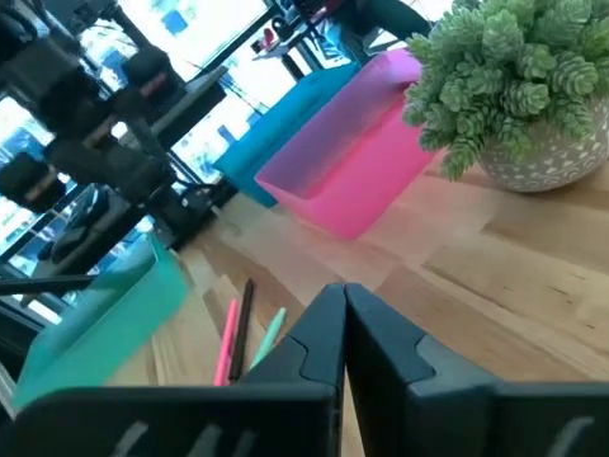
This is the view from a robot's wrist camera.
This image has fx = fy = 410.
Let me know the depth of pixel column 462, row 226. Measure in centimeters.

33.6

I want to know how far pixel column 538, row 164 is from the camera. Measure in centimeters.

27.0

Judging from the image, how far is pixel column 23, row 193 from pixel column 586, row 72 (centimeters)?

40.7

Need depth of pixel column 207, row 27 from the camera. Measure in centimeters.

271.1

